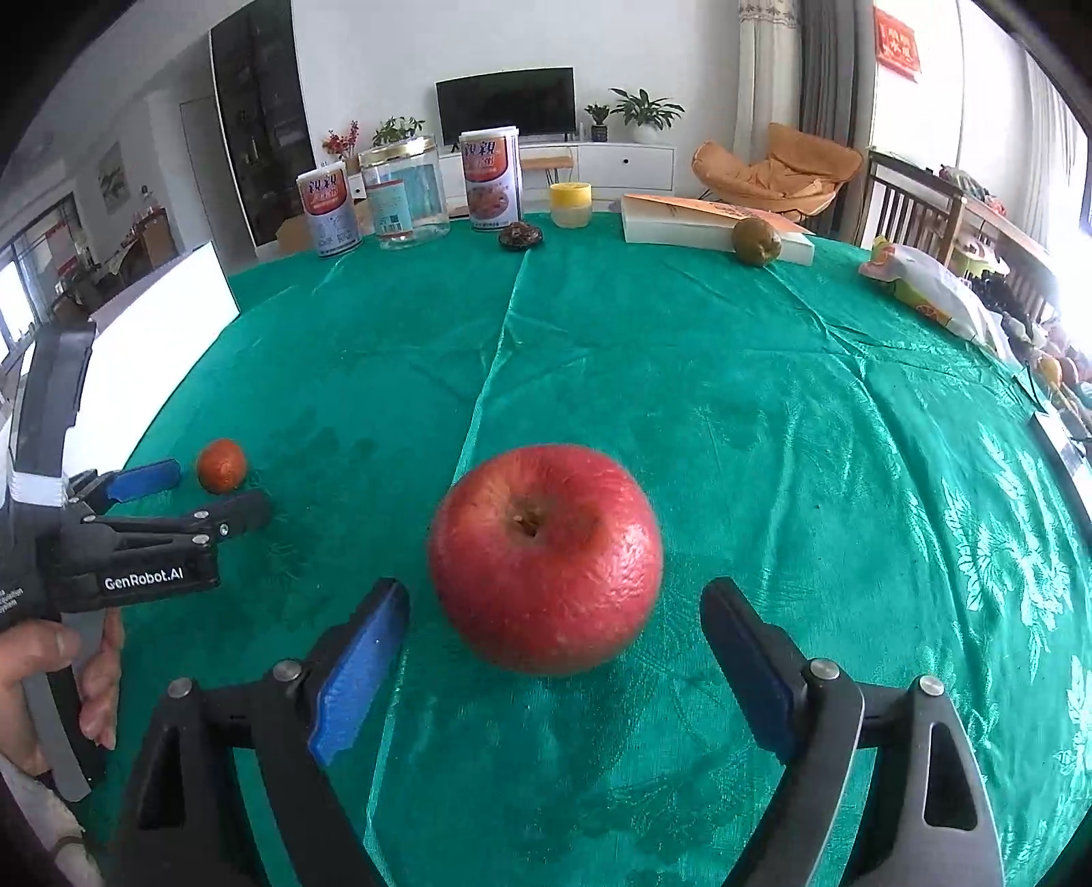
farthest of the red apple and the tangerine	the tangerine
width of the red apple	6 cm
